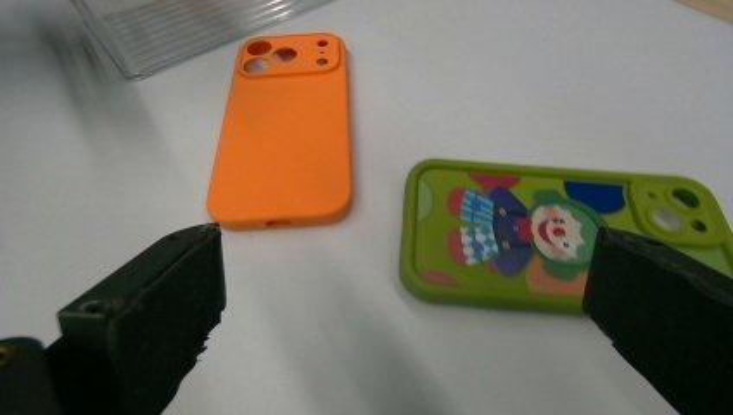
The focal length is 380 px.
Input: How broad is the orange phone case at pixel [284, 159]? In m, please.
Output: ~0.074 metres
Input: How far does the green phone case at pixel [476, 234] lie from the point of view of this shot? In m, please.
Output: ~0.177 metres
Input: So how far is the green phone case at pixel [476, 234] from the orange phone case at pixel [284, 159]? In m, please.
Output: ~0.108 metres
